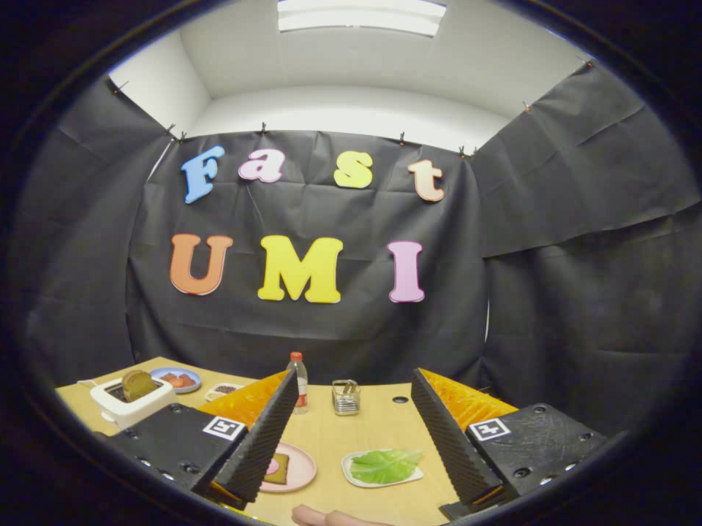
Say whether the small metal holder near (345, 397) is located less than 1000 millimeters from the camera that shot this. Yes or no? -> yes
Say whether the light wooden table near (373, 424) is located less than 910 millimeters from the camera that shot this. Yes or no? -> yes
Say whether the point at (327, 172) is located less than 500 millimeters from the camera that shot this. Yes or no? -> no
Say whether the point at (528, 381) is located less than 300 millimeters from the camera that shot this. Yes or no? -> no
